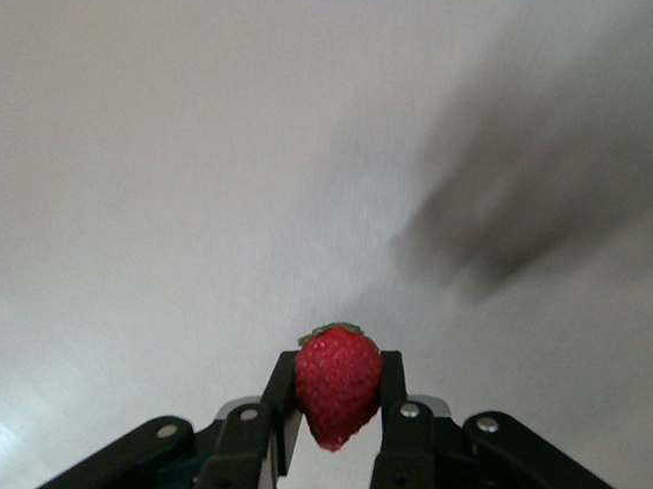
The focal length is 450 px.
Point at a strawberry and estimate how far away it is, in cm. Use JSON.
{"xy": [338, 361], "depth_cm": 13.8}
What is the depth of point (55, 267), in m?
0.290
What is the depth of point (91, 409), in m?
0.346
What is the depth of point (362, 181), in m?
0.182
